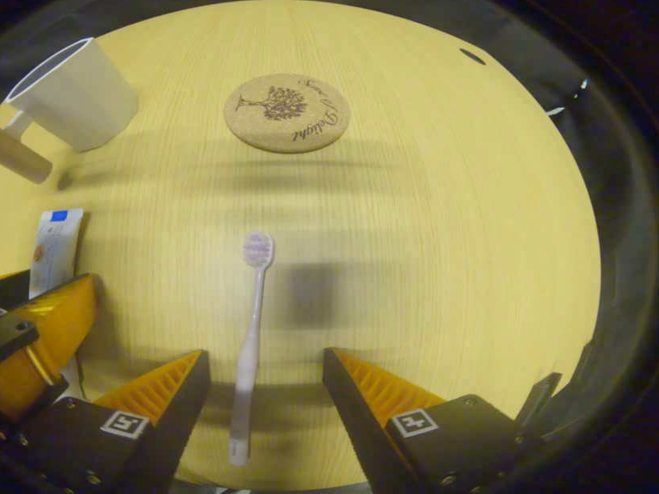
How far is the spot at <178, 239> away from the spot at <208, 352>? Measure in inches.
3.2 in

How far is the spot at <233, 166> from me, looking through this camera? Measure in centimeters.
14.7 cm

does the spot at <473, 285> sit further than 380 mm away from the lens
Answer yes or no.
no

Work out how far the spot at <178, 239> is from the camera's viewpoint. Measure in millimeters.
133 mm

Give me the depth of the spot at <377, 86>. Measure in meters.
0.183 m

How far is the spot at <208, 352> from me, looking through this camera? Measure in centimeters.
12.6 cm

